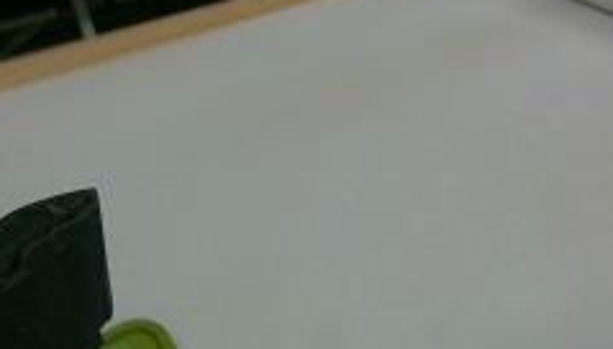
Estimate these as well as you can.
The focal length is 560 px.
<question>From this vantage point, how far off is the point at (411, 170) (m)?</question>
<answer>0.314 m</answer>
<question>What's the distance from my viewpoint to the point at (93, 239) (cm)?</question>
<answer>8.2 cm</answer>
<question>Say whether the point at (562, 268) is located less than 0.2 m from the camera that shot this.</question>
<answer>no</answer>
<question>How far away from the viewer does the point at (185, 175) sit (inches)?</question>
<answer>12.6 in</answer>
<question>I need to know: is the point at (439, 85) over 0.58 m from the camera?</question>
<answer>no</answer>
